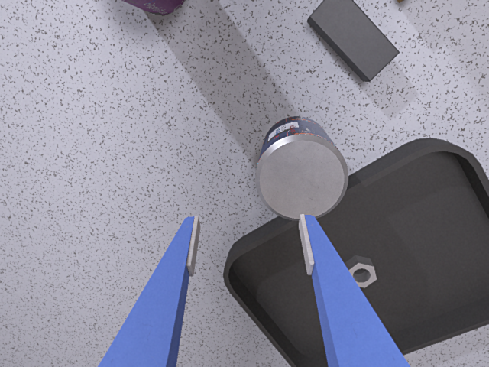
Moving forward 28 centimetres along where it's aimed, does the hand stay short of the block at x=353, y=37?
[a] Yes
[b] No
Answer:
[b]
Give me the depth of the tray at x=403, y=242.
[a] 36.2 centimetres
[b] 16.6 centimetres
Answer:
[a]
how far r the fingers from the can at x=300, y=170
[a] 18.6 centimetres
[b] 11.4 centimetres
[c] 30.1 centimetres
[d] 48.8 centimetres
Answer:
[b]
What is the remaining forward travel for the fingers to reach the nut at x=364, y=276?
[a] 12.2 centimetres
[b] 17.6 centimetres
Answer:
[a]
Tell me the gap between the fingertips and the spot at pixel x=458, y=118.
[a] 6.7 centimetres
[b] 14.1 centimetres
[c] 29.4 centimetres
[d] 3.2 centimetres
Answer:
[c]
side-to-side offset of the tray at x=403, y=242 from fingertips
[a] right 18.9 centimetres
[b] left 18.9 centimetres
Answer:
[a]
